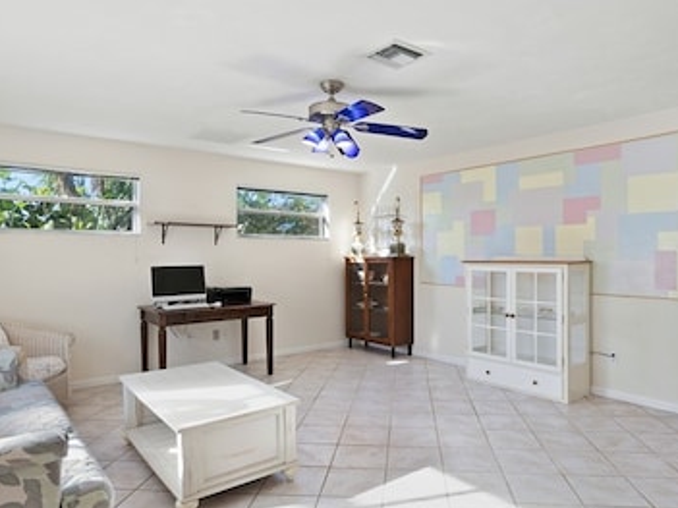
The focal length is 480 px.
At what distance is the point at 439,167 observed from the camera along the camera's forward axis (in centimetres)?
541

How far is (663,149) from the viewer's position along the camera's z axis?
361 cm

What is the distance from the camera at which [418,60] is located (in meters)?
2.69

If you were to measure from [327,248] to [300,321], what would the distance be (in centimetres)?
100

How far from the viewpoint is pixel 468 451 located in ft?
9.82

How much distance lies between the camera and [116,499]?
2544 millimetres

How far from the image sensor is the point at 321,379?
4.73 m

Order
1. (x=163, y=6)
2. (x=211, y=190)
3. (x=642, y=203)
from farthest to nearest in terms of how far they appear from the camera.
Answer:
(x=211, y=190), (x=642, y=203), (x=163, y=6)

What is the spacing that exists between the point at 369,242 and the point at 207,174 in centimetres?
222

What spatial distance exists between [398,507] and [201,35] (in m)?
2.55

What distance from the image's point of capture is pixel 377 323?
5.90m

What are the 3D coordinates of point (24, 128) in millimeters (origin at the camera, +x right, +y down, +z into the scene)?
(-2702, -1086, 4328)

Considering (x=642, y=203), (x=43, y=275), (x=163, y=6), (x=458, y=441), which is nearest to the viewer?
(x=163, y=6)

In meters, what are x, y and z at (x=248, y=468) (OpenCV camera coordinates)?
(-0.46, 1.12, 2.53)

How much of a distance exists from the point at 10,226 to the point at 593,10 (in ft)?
15.2

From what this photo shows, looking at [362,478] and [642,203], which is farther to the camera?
[642,203]

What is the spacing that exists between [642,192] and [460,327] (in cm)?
227

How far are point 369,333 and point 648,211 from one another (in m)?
3.34

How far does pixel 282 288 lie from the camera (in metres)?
5.85

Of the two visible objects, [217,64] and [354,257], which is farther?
[354,257]

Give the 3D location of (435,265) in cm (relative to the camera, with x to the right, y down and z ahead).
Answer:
(115, 14, 552)

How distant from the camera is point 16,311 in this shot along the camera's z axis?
4280 mm

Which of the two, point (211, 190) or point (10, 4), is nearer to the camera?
point (10, 4)
